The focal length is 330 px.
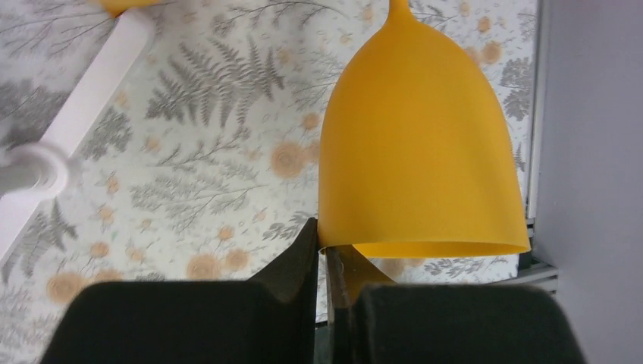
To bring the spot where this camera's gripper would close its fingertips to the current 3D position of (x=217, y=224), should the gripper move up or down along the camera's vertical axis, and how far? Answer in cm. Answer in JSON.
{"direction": "down", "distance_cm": 2.9}

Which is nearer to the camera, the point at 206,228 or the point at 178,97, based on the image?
the point at 178,97

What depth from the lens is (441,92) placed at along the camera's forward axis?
106mm

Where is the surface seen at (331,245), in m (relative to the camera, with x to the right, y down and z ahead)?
(0.002, 0.020, 0.108)

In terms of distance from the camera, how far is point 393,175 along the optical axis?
3.89 inches

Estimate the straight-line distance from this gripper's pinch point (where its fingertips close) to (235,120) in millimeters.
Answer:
273

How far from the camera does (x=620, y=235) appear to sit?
1.531ft

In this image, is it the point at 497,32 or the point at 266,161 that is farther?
the point at 497,32

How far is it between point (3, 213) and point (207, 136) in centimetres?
21.3

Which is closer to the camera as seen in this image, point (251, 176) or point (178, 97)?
point (178, 97)

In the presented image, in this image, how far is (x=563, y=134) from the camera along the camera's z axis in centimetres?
52.4

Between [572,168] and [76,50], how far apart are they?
68.6 cm

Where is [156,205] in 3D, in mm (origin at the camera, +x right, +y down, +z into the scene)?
(-195, 22, 378)

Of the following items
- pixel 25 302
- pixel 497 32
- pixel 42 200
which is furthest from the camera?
pixel 497 32

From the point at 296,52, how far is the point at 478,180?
0.337 metres

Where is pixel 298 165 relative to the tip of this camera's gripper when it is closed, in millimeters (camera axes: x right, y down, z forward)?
(-32, -44, 265)

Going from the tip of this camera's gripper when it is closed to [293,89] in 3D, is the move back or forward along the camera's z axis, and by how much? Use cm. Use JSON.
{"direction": "forward", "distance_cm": 24.5}

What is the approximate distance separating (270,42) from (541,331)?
1.309 ft

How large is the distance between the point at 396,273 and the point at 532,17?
41.7 cm

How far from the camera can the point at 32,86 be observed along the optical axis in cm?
32.5

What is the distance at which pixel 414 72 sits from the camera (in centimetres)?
10.9

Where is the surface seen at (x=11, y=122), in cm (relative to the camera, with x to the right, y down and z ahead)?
(-31.5, -6.4, 32.7)

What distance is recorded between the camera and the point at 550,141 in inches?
21.52

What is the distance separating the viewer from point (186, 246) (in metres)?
0.397

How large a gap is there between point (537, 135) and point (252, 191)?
45.3cm

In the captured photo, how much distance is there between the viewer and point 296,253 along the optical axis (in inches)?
4.04

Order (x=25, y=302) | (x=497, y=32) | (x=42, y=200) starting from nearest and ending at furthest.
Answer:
(x=42, y=200) < (x=25, y=302) < (x=497, y=32)
